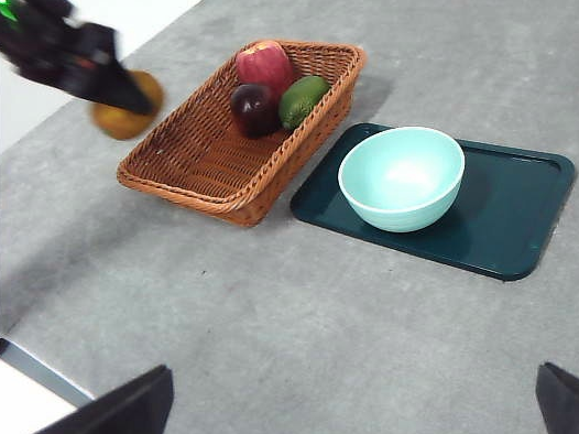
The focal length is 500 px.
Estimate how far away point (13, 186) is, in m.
0.69
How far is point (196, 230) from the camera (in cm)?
56.0
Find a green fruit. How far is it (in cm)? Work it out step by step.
Location: (303, 96)
Endpoints: (281, 120), (319, 77)
Size in pixels = √((319 − 281)² + (120 − 77)²) = 57 px
Physical size ≈ 6.9 cm
Distance from the camera = focal length × physical size ÷ size in pixels = 500 × 6.9 ÷ 57 = 60.5 cm
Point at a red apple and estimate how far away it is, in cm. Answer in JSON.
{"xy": [263, 63], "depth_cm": 61.8}
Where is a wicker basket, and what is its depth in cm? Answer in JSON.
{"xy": [195, 162], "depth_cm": 62.2}
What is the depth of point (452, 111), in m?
0.60
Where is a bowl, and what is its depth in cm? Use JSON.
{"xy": [401, 176], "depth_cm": 52.1}
